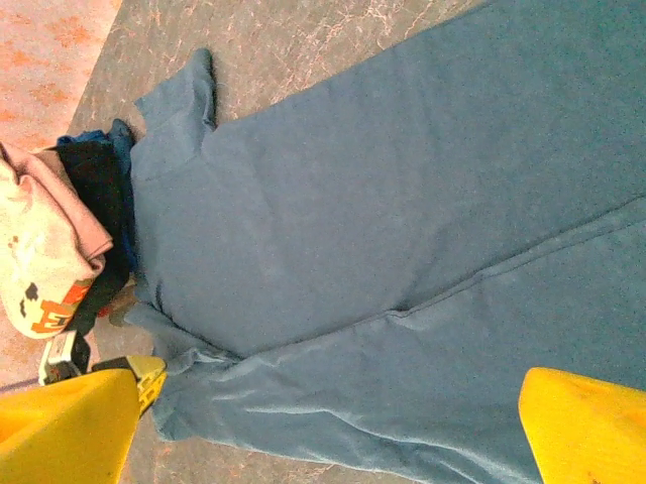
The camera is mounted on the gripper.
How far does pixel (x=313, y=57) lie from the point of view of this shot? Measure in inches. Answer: 12 inches
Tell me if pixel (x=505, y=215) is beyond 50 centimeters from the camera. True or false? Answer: false
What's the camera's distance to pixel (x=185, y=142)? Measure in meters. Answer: 0.45 meters
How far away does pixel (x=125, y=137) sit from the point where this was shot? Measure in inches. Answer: 21 inches
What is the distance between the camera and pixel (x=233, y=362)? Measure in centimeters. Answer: 44 centimeters
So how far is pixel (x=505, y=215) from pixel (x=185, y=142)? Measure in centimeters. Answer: 35 centimeters
